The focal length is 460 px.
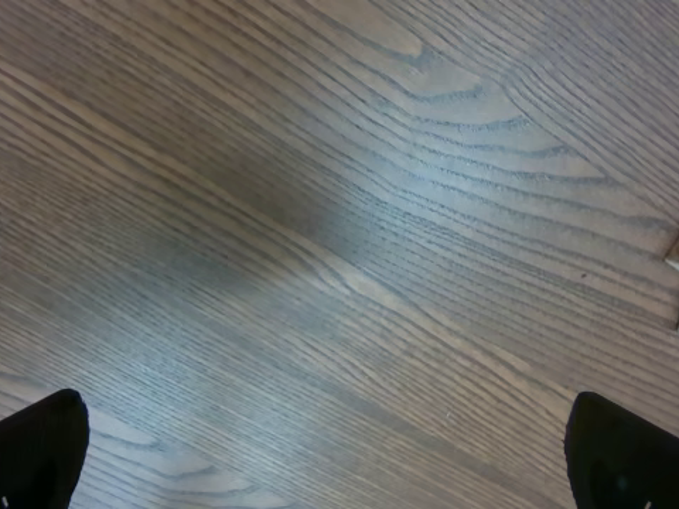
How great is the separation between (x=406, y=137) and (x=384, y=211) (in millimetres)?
42

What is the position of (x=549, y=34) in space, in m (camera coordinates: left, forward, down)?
(-0.112, 0.250, -0.118)

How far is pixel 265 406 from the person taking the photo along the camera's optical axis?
0.940ft

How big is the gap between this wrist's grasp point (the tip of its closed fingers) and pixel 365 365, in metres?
0.195

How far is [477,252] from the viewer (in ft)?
0.903

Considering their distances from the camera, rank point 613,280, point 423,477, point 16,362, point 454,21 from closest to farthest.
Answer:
point 454,21 → point 16,362 → point 613,280 → point 423,477

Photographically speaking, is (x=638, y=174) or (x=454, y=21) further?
(x=638, y=174)

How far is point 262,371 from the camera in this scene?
0.280m

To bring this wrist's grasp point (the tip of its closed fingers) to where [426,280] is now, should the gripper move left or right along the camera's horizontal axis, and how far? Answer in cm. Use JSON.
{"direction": "right", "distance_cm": 5.7}

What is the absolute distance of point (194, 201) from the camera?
25.1cm

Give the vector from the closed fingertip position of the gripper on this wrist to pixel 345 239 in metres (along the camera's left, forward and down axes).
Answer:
(-0.008, 0.170, -0.042)

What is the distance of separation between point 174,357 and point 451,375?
0.172 metres

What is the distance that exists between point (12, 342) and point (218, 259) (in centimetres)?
13.3

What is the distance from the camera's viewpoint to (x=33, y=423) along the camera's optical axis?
76 mm

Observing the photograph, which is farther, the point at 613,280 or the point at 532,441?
the point at 532,441

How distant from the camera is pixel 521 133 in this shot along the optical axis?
261mm

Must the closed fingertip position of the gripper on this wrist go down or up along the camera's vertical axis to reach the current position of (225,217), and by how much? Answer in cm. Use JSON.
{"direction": "up", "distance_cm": 5.5}

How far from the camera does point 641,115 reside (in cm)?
26.5

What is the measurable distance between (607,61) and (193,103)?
8.91 inches

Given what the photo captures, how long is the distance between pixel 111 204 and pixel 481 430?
0.269 meters

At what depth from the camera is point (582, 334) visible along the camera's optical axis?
0.296 meters

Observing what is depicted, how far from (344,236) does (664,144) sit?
0.630 ft

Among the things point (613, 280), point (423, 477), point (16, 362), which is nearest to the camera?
point (16, 362)

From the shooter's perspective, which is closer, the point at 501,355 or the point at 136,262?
the point at 136,262

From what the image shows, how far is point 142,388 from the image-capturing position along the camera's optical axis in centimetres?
27.5

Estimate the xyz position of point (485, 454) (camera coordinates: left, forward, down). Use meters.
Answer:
(-0.098, 0.311, 0.135)

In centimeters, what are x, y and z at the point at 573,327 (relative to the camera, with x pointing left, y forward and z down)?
(-14.7, 29.4, 4.6)
